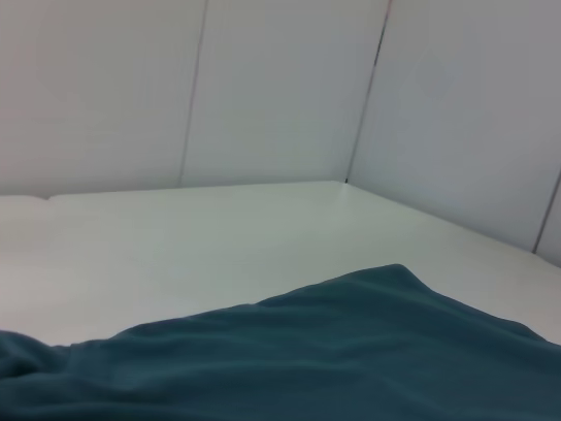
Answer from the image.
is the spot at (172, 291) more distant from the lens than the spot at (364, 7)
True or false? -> False.
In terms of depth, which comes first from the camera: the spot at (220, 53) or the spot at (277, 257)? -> The spot at (277, 257).
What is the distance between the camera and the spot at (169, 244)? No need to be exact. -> 0.71 m.
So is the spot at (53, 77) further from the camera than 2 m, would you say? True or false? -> False.
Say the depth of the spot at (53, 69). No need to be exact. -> 0.77 m.
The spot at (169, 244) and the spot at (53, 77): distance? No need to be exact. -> 0.26 m.
